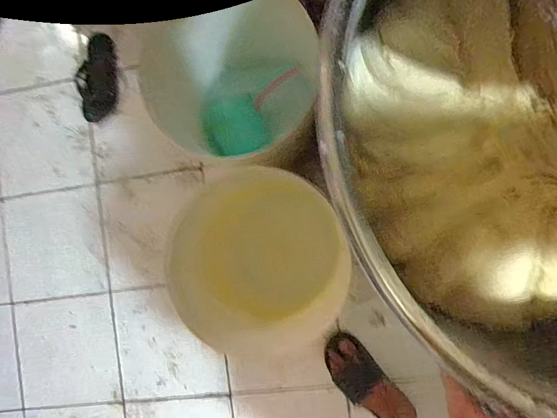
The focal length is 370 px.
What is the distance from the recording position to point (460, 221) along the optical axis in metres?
0.422

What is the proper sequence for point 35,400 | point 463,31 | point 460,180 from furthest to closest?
point 35,400, point 460,180, point 463,31

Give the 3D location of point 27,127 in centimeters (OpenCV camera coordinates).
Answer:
(-66.1, -21.5, 98.5)

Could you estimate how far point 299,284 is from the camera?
99.9 cm

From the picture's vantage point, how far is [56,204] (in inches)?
38.51

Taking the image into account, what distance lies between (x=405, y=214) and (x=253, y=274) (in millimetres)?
587

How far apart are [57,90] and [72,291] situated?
1.701 feet

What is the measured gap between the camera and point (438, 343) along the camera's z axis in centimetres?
26.2

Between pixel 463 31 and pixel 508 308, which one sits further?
pixel 508 308

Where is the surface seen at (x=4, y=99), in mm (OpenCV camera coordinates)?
(-723, -289, 984)

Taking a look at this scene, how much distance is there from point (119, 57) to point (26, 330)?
76.1 centimetres

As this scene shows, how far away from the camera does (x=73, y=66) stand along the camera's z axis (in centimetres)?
96.3

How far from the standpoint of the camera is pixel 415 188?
0.427 m

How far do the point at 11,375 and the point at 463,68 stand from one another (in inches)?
54.83

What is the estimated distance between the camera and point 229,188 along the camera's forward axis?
91.1 cm

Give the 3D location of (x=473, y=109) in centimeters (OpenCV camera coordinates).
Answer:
(19.5, -9.9, 37.4)

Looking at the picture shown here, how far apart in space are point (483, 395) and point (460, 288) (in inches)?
8.05

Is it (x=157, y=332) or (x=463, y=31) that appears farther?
(x=157, y=332)

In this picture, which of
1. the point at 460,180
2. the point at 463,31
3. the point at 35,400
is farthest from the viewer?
the point at 35,400

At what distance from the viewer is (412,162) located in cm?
41.7

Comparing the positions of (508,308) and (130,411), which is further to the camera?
(130,411)

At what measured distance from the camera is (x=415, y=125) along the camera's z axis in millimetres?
399

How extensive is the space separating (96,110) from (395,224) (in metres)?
0.834
